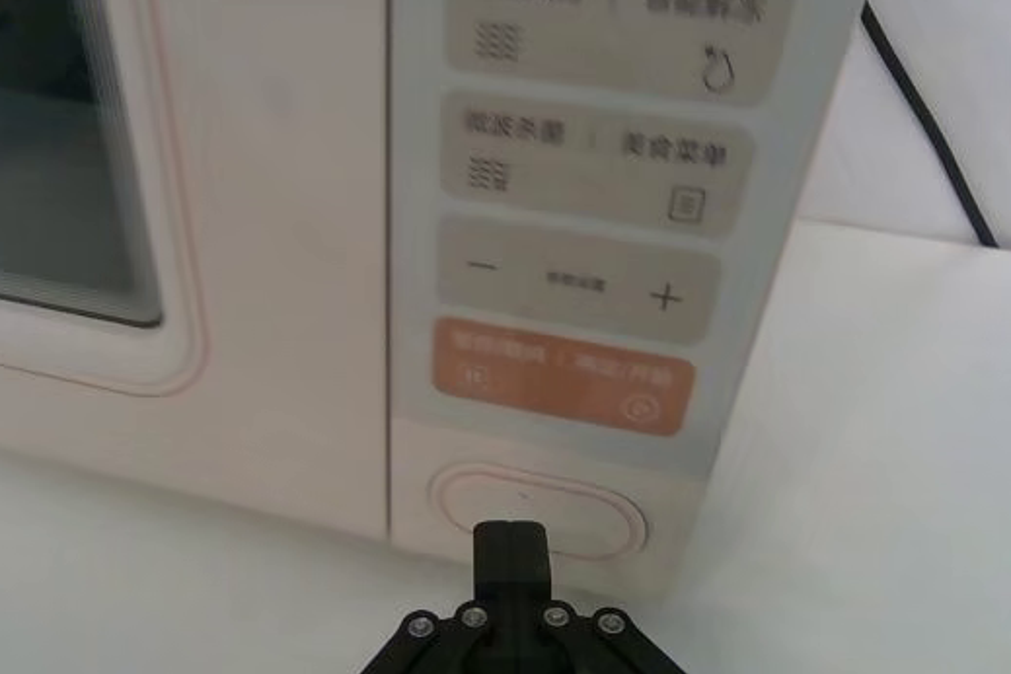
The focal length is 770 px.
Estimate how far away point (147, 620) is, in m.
0.22
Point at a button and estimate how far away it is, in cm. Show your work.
Position in the image: (595, 524)
Edge pixels: (431, 487), (645, 535)
Span in the image = sqrt((645 - 431)^2 + (535 - 487)^2) = 219 px
Physical span: about 5.7 cm
Distance = focal length * physical span / span in the image = 770 * 5.7 / 219 = 20.0 cm
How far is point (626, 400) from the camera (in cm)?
17.5
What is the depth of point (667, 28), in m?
0.13
